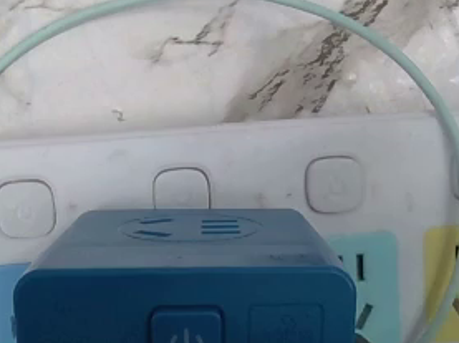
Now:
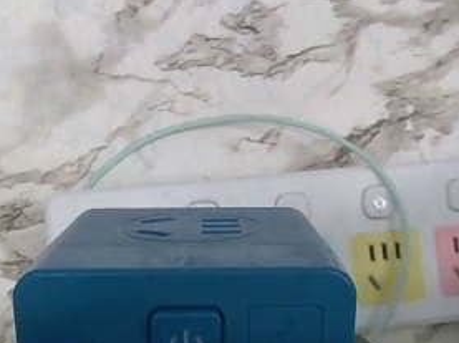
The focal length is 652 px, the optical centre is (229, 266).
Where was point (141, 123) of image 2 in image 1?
[1, 33]
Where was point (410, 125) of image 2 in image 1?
out of view
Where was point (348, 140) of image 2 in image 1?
[339, 21]
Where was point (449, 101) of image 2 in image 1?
out of view
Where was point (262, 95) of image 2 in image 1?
out of view
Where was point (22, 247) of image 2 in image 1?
out of view
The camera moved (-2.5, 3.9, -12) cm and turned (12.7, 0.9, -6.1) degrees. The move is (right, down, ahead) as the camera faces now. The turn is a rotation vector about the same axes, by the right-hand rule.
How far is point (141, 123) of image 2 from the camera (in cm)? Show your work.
In image 1: (1, 33)
Lens distortion: small
Without the rotation = (1, 33) rotated by (-12.7, -0.9, 6.1) degrees = (20, 164)
Disparity in x = 20 - 141 = -121 px
Pixels from centre = 20 - 229 = -209 px
Depth = (focal length * move right - pixels from centre * move ahead) / disparity = (652 * (-2.5) - (-209) * (-12)) / (-121) = (-1630 - 2508) / (-121) = -4138 / (-121) = 34.2 cm
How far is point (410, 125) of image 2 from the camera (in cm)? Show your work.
In image 1: out of view, so can't triangulate
Depth by eye ~ 34.6 cm
